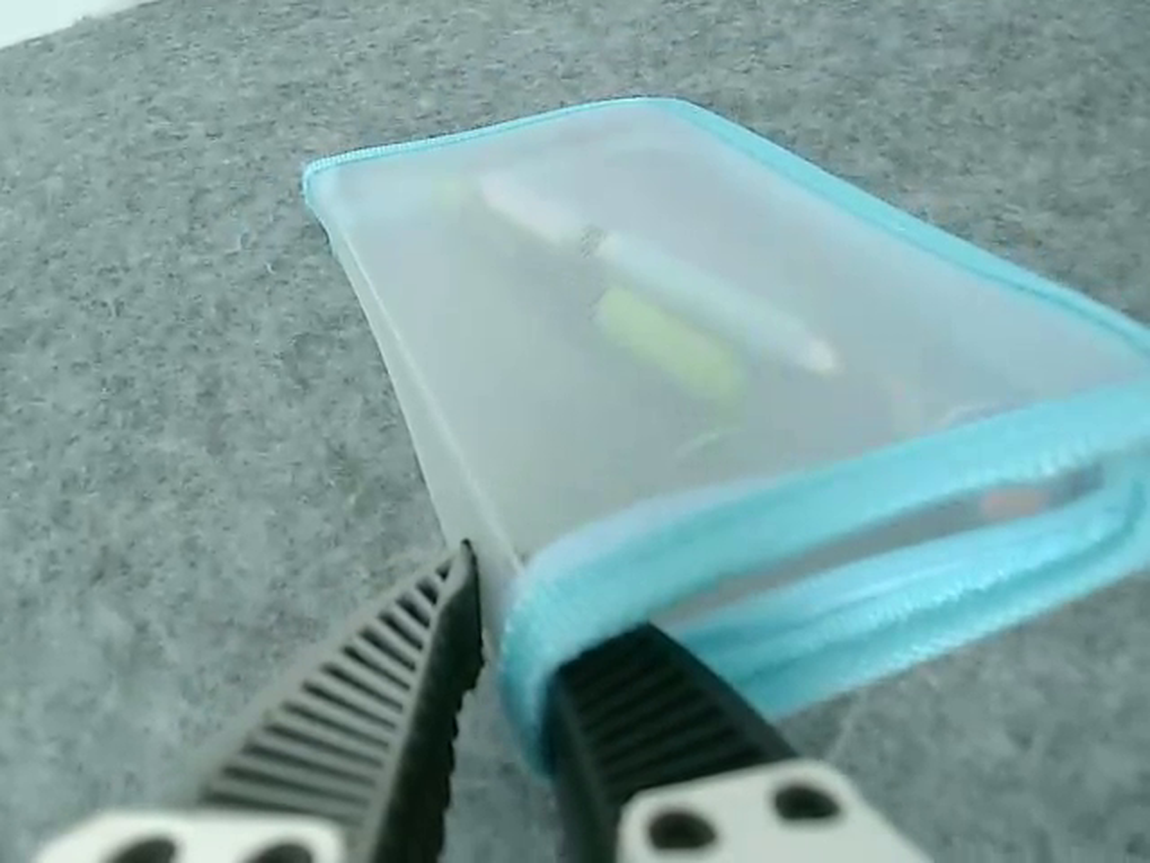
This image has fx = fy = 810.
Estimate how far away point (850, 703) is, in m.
0.16
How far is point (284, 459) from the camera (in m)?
0.20
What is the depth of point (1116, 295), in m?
0.21
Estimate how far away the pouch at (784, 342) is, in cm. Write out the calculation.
True size ≈ 16.4 cm
Edges: (429, 489), (994, 256)
Apparent size = √((994 − 429)² + (489 − 256)²) = 611 px
Depth = focal length × true size / apparent size = 810 × 16.4 / 611 = 21.7 cm
